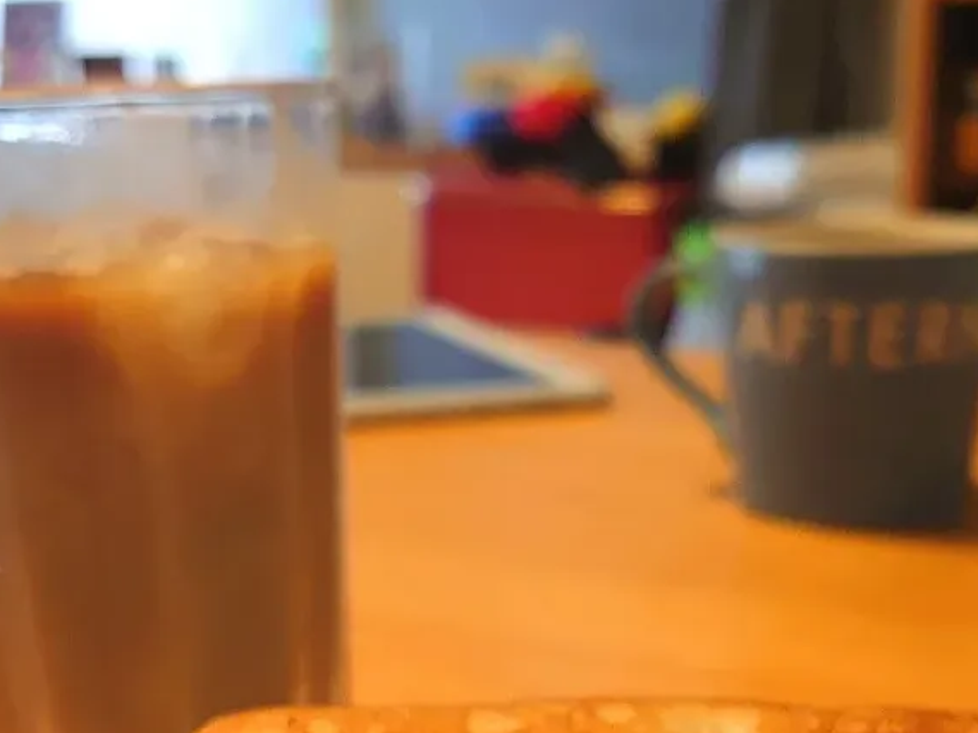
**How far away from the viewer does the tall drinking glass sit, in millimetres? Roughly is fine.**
It's 430mm away.

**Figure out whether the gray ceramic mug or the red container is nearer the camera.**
The nearer one is the gray ceramic mug.

